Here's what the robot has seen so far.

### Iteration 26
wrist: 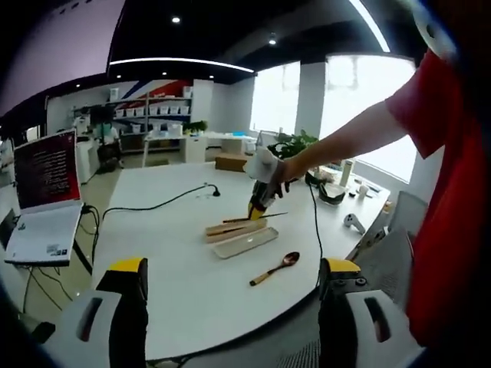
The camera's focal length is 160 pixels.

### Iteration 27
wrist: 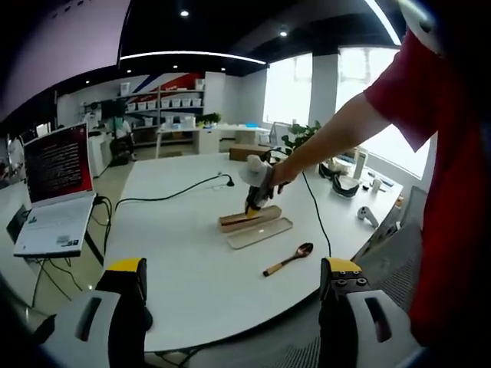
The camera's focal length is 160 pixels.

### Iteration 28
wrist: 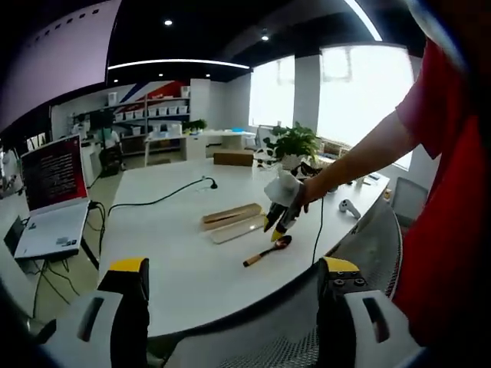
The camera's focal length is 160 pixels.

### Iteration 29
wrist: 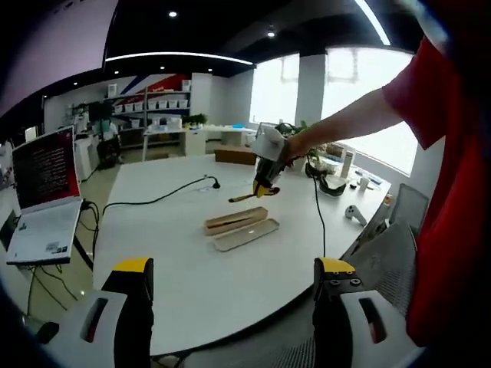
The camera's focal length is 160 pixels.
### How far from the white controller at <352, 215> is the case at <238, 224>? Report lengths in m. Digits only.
0.528

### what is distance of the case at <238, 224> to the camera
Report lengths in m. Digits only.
0.529

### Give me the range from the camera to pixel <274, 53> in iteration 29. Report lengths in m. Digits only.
3.072

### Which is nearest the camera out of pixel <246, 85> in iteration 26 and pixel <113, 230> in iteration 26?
pixel <113, 230> in iteration 26

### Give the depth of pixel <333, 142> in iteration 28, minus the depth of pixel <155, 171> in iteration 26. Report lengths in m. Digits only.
1.507

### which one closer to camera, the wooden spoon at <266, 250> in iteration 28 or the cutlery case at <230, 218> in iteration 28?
wooden spoon

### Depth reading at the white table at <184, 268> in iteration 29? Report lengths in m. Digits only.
0.357

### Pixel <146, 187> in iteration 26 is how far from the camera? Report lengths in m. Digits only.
0.784

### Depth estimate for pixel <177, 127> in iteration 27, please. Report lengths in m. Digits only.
3.131

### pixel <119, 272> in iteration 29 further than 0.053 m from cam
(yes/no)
Yes.

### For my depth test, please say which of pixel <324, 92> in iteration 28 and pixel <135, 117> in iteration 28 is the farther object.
pixel <135, 117> in iteration 28

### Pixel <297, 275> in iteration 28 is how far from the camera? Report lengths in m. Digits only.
0.365

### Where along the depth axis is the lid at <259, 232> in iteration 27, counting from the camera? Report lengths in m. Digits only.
0.502

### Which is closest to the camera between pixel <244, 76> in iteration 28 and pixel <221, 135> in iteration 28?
pixel <221, 135> in iteration 28

